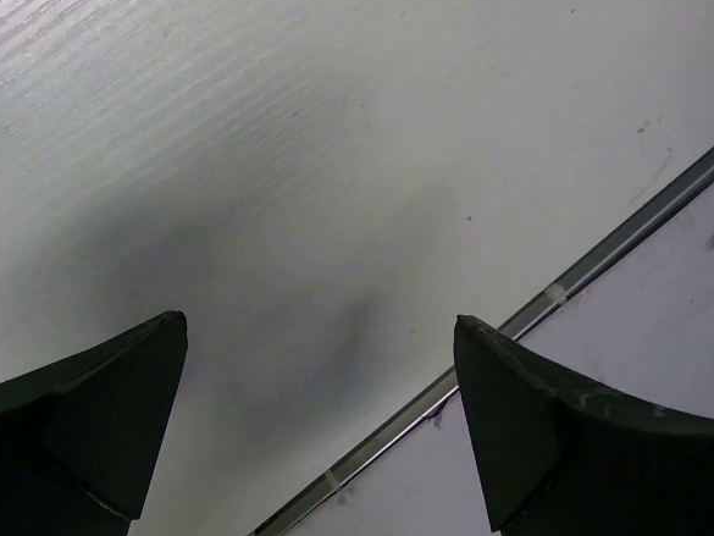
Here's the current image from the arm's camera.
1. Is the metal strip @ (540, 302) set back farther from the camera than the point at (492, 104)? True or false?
True
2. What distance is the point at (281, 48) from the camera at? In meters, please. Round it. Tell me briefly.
From where the picture was taken, the point at (281, 48) is about 0.16 meters away.
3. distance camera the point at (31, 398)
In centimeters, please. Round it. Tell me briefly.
The point at (31, 398) is at a depth of 8 centimeters.
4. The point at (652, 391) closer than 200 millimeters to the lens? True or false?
False
